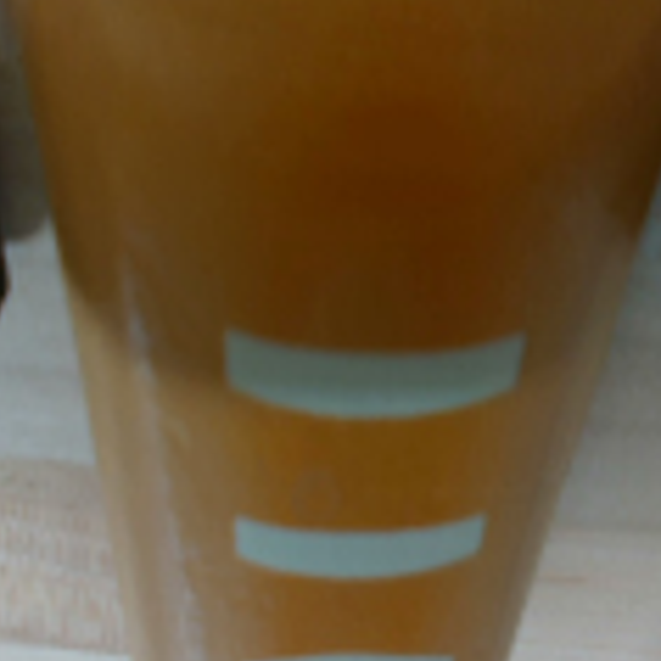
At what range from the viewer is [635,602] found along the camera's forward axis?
129 millimetres

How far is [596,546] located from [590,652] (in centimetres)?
2.7

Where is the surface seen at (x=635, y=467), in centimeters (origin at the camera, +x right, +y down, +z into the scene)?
(4.8, 1.6, 10.9)

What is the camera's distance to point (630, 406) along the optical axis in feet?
0.332

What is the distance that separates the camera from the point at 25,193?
8.0 centimetres

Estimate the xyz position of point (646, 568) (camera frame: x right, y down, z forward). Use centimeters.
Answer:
(5.6, 3.2, 12.3)

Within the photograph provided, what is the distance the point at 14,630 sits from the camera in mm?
128

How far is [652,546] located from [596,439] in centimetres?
2.7

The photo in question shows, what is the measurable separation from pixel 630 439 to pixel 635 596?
35 mm

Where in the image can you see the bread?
[344, 226]

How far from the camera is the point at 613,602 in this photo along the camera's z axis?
129 mm

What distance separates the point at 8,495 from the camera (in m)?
0.104

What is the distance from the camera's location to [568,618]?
131mm

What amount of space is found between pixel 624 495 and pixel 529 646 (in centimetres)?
3.6

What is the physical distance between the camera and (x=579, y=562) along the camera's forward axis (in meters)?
0.122
